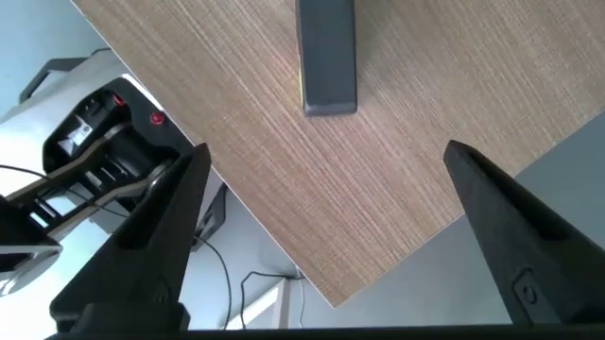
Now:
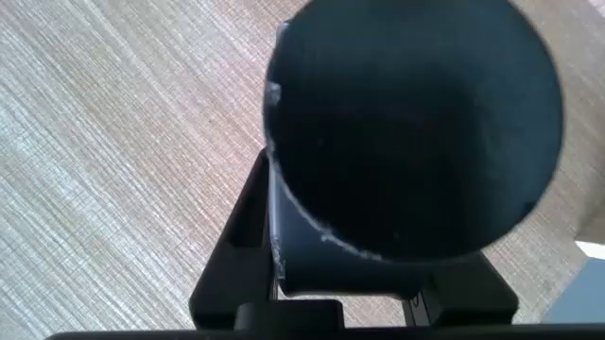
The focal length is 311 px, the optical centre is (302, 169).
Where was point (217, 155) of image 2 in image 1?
out of view
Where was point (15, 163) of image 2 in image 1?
out of view
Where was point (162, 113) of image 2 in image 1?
out of view
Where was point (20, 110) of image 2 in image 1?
out of view
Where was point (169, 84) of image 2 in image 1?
out of view
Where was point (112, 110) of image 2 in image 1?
out of view
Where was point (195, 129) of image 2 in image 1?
out of view
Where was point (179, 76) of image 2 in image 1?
out of view
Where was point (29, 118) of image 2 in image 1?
out of view
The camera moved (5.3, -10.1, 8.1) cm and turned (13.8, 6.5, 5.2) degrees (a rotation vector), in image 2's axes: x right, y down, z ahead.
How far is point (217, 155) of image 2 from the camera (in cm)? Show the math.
In image 1: out of view, so can't triangulate
Depth ~ 18.6 cm
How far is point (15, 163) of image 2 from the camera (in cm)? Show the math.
In image 1: out of view, so can't triangulate
Depth ~ 17.4 cm
